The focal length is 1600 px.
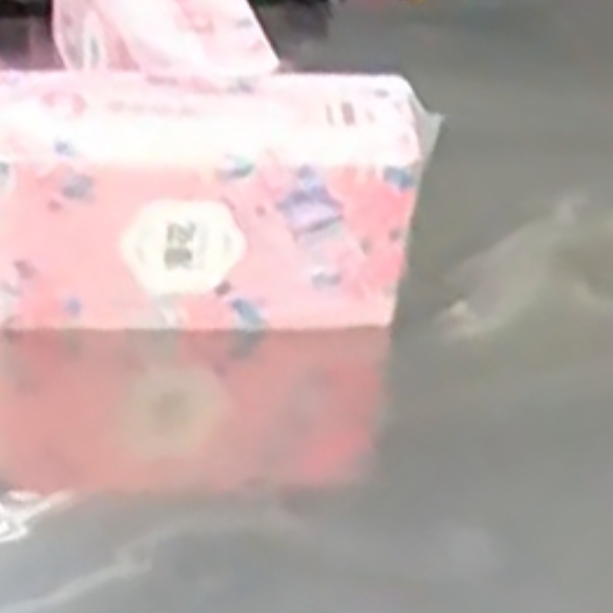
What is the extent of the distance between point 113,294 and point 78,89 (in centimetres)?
13.0

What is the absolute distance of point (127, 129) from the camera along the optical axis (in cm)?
92.0

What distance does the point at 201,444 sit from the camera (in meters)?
1.042

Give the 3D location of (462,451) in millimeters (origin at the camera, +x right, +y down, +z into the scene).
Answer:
(94, 87, 996)

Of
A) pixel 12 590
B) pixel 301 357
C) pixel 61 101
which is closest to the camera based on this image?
pixel 12 590

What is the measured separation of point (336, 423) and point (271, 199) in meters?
0.184

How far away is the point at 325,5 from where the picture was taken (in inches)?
53.02

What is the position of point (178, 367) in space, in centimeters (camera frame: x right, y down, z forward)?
(-8.1, 3.8, 100.9)

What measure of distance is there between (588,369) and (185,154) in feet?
0.941

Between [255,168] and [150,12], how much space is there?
0.586 ft

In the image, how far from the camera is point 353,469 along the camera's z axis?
105.8cm

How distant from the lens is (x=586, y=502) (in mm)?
997

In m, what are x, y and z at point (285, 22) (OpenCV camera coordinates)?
(-0.017, -0.234, 1.309)

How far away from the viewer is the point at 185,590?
829 mm

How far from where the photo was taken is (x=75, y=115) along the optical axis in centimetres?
92.5

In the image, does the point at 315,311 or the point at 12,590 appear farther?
the point at 315,311

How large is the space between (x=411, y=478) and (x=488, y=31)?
609 mm

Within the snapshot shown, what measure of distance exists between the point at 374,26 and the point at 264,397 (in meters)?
0.475

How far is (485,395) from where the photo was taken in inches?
39.44

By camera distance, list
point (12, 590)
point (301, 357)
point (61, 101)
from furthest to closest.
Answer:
point (301, 357) → point (61, 101) → point (12, 590)

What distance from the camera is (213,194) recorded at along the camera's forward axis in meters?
0.921

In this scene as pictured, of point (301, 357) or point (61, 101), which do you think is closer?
point (61, 101)
